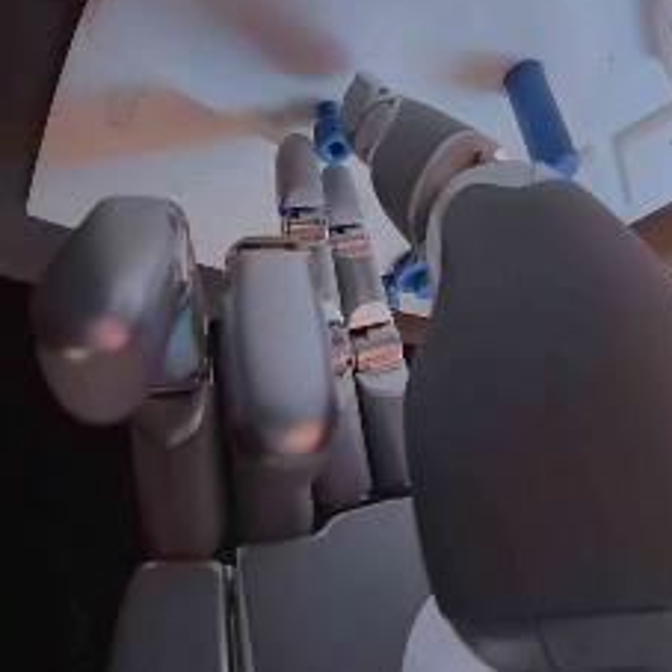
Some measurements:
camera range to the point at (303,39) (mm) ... 117
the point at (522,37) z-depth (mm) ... 119
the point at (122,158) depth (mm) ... 161
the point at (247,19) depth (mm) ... 108
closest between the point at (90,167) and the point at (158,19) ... point at (158,19)
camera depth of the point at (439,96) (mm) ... 144
